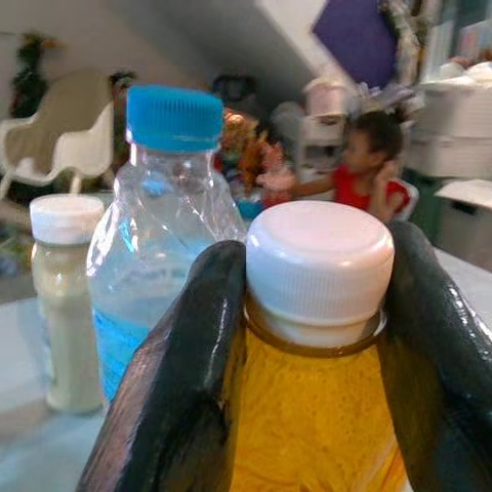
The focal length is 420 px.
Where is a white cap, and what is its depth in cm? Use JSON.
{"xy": [320, 268], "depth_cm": 7.1}
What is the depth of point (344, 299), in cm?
7.2
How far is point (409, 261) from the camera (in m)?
0.079
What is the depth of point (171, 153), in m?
0.141
